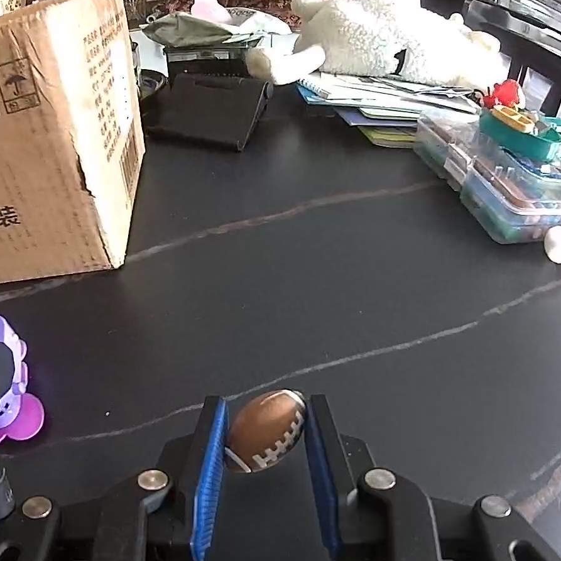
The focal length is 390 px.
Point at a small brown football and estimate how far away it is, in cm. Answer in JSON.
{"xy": [266, 427], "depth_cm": 10.8}
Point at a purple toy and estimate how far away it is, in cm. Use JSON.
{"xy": [18, 419], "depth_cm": 14.5}
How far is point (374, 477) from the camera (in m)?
0.074
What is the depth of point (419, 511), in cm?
6.3
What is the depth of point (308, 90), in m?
0.357
